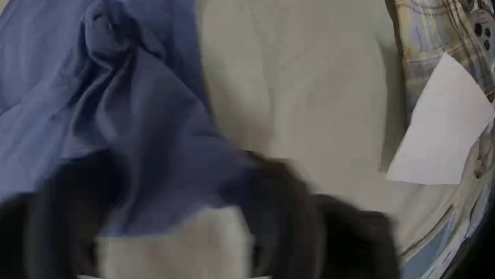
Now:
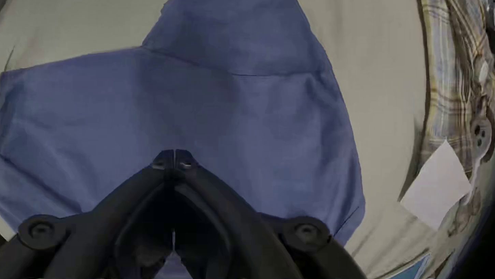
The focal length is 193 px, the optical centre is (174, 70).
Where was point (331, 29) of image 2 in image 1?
out of view
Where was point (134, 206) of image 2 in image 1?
on the gripper
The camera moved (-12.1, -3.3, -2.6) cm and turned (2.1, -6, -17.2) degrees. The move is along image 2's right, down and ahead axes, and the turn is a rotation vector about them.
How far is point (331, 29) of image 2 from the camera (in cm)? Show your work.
In image 1: out of view, so can't triangulate
Depth ≈ 16.5 cm
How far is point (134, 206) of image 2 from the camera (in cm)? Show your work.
In image 1: it moves with the camera, so can't triangulate
Depth ≈ 6.0 cm
